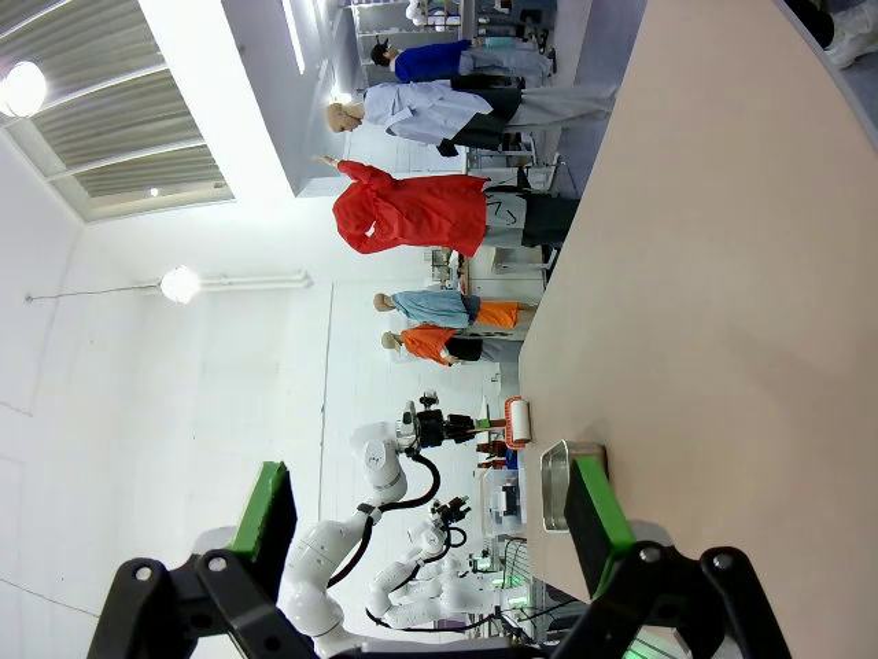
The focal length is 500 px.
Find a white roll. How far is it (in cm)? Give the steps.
Position in the image: (519, 412)
Edges: (520, 400), (520, 441)
Apparent size = 441 - 400 = 41 px
Actual size ≈ 10.3 cm
Depth = focal length * actual size / apparent size = 500 * 10.3 / 41 = 125.6 cm
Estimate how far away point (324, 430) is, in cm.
490.9
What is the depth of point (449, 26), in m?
4.289
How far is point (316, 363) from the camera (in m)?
5.110
